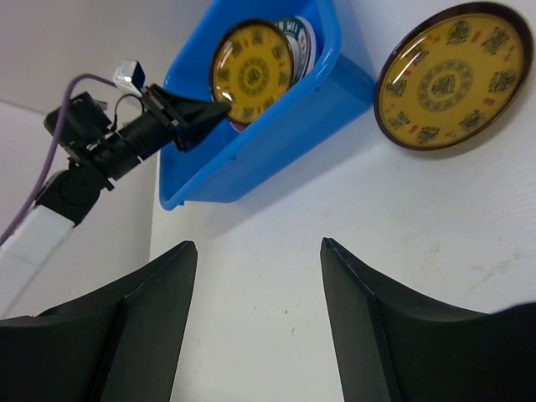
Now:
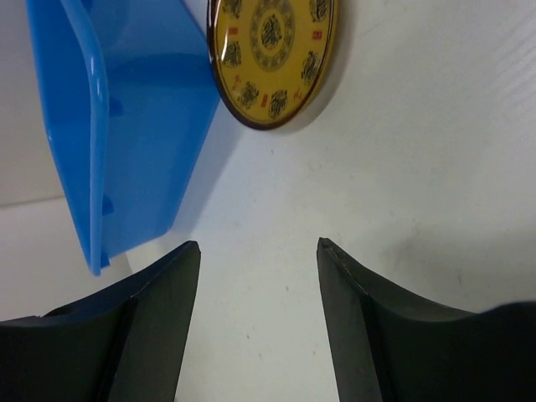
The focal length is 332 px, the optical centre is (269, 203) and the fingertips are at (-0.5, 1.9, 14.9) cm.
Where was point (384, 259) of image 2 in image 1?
[476, 271]
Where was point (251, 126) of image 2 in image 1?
[396, 142]
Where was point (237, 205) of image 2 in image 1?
[336, 198]
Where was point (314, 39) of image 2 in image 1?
[485, 103]
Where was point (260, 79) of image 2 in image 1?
[415, 114]
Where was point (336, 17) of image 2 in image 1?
[515, 95]
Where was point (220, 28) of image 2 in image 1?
[396, 65]
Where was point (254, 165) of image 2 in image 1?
[374, 172]
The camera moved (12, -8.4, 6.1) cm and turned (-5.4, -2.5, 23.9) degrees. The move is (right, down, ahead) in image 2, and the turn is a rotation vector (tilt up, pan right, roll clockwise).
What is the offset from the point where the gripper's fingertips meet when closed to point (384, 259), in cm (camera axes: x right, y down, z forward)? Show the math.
In image 1: (476, 271)
Lens distortion: small
With the camera's turn undone = (476, 271) rotated by (5.4, 2.5, -23.9) degrees = (500, 147)
Disparity in x = 500 - 384 = 116 px
Pixels from centre = 500 - 269 = 231 px
Depth = (focal length * move right - pixels from centre * move ahead) / disparity = (332 * 12 - 231 * 6.1) / 116 = (3984 - 1409.1) / 116 = 2574.9 / 116 = 22.2 cm
Right of the camera = (x - centre x) * depth / focal length = (384 - 269) * 22.2 / 332 = 7.7 cm
Down from the camera = (y - centre y) * depth / focal length = (259 - 203) * 22.2 / 332 = 3.7 cm
Offset = (right, down, depth) - fingertips = (7.7, 3.7, 22.2) - (-0.5, 1.9, 14.9) = (8.2, 1.8, 7.3) cm
Between the fingers? no
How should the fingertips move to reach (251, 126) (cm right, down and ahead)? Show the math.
In image 1: (396, 142)
Lens distortion: small
With the camera's turn undone = (396, 142) rotated by (5.4, 2.5, -23.9) degrees = (372, 57)
Disparity in x = 372 - 251 = 121 px
Pixels from centre = 372 - 269 = 103 px
Depth = (focal length * move right - pixels from centre * move ahead) / disparity = (332 * 12 - 103 * 6.1) / 121 = (3984 - 628.3) / 121 = 3355.7 / 121 = 27.7 cm
Right of the camera = (x - centre x) * depth / focal length = (251 - 269) * 27.7 / 332 = -1.5 cm
Down from the camera = (y - centre y) * depth / focal length = (126 - 203) * 27.7 / 332 = -6.4 cm
Offset = (right, down, depth) - fingertips = (-1.5, -6.4, 27.7) - (-0.5, 1.9, 14.9) = (-1.0, -8.3, 12.8) cm
Between the fingers? no
